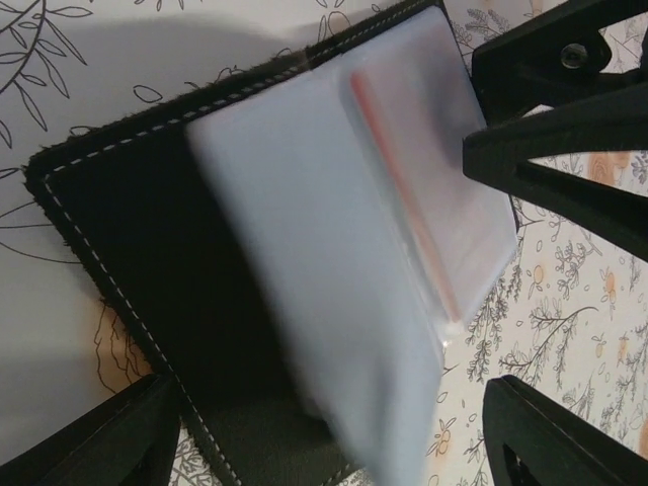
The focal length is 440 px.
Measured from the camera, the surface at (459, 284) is 15.3 cm away.
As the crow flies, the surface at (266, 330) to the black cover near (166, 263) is 2.8 cm.
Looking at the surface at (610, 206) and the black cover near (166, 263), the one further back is the surface at (610, 206).
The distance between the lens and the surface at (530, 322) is 20.4 cm.
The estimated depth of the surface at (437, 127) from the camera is 14.1 cm.
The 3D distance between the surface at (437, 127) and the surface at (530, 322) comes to 11.5 cm.
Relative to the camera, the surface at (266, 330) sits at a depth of 10.2 cm.
